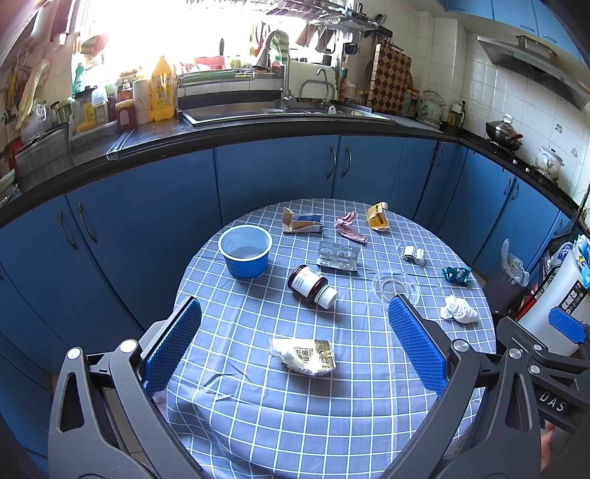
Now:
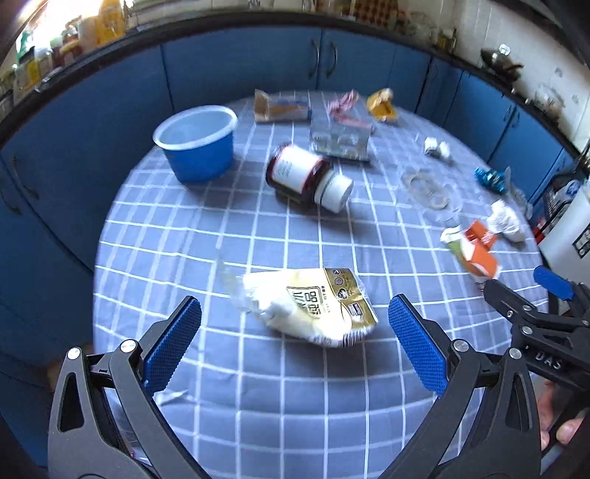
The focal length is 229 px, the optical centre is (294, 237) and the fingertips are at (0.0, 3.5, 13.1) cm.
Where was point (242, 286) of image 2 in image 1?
[271, 345]
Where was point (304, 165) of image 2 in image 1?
[310, 281]
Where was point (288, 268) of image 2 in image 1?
[295, 337]
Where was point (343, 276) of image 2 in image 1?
[324, 344]
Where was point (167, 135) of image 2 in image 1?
[225, 242]
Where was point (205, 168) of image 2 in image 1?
[250, 271]
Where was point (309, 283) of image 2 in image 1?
[305, 346]
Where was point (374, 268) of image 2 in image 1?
[344, 341]
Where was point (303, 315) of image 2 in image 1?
[300, 359]
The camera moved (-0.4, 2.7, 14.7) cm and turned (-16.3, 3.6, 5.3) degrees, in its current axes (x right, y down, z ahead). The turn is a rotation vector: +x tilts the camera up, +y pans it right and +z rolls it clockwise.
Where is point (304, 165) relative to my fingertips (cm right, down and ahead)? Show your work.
Match in image 1: (310, 281)
Lens distortion: too large to triangulate
Depth by eye ≈ 17.3 cm
Right of the camera ≈ 0.8 cm
Down from the camera ≈ -5.7 cm
Offset = (right, down, depth) − fingertips = (0.8, -5.7, 17.3) − (0.0, 3.5, 13.1) = (0.8, -9.2, 4.2) cm
Between the fingers? no
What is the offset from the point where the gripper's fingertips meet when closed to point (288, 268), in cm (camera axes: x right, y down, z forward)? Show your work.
Match in image 1: (295, 337)
Lens distortion: small
Corrected for the turn = (295, 337) rotated by (16.3, -3.6, -5.3) degrees = (287, 267)
Shift in x = 287 − 288 = -1 px, too small to triangulate
Depth by eye ≈ 16.8 cm
Right of the camera = (x − centre x) × depth ÷ focal length = (288 − 294) × 16.8 ÷ 229 = -0.4 cm
Down from the camera = (y − centre y) × depth ÷ focal length = (268 − 237) × 16.8 ÷ 229 = 2.3 cm
Offset = (right, down, depth) − fingertips = (-0.4, 2.3, 16.8) − (0.0, 3.5, 13.1) = (-0.4, -1.2, 3.7) cm
Between the fingers? no
